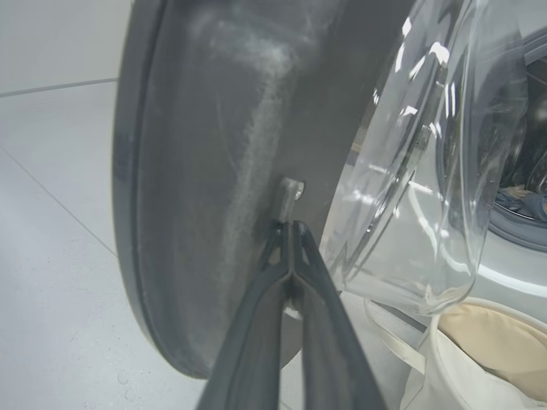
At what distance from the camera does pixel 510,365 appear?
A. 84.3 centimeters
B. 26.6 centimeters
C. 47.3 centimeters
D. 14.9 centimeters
C. 47.3 centimeters
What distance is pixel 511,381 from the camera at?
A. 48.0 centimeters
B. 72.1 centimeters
A. 48.0 centimeters
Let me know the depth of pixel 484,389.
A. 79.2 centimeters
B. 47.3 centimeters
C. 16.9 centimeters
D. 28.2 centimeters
B. 47.3 centimeters
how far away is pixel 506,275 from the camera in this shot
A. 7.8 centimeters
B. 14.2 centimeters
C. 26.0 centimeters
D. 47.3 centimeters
D. 47.3 centimeters
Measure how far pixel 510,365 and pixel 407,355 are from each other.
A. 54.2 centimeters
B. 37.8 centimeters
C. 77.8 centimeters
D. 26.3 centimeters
D. 26.3 centimeters
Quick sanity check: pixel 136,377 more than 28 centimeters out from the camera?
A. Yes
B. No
A. Yes
